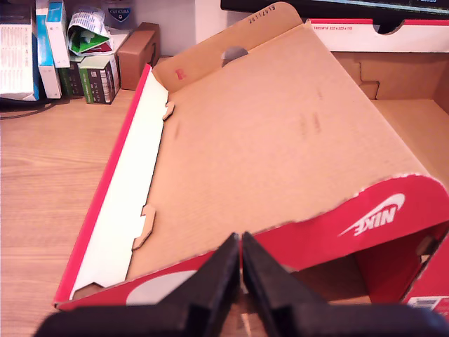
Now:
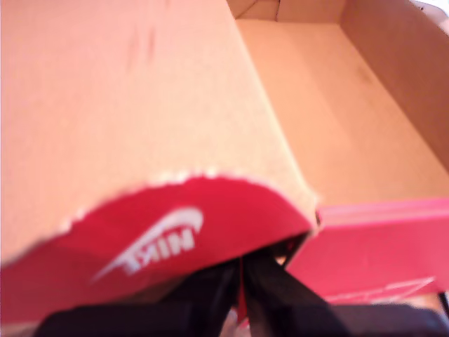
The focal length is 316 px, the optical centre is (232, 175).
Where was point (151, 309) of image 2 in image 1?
on the gripper
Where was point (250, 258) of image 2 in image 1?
on the gripper
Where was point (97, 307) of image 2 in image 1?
on the gripper
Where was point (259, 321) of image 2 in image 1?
on the gripper
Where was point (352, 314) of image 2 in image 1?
on the gripper
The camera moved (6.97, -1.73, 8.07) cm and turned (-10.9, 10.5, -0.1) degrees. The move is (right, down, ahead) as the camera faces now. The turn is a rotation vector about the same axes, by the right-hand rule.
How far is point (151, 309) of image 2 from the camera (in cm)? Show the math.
In image 1: it moves with the camera, so can't triangulate
Depth ≈ 5.8 cm
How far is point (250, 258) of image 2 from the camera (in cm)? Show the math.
In image 1: it moves with the camera, so can't triangulate
Depth ≈ 10.7 cm
